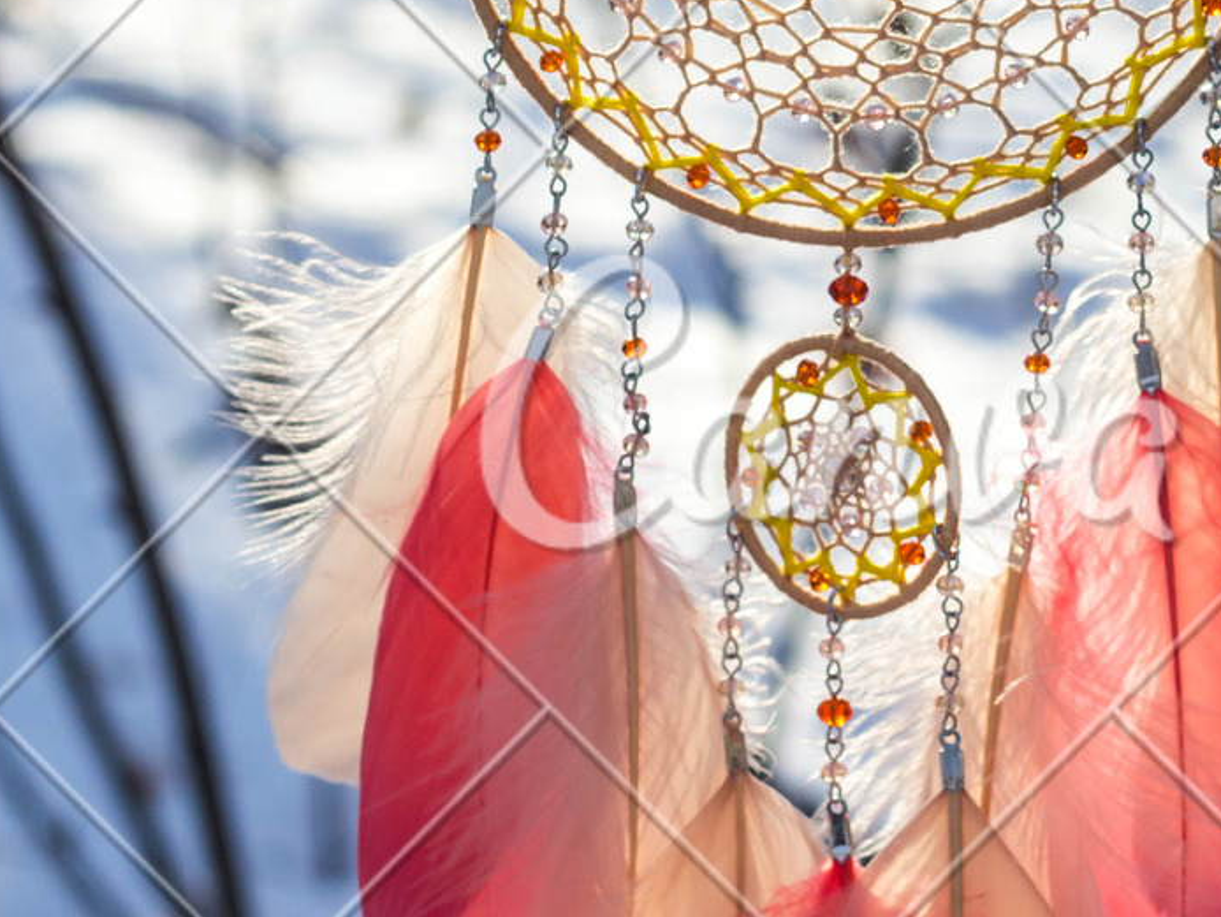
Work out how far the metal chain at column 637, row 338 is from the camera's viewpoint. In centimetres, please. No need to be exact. About 50 centimetres.
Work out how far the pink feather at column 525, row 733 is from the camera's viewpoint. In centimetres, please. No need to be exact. About 50 centimetres.
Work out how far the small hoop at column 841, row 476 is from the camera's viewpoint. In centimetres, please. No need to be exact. About 52 centimetres.
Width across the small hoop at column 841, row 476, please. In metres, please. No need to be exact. About 0.06 metres.
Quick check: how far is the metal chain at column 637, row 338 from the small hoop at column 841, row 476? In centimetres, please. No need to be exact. About 5 centimetres.
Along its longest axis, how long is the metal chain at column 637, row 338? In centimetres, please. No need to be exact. About 6 centimetres.
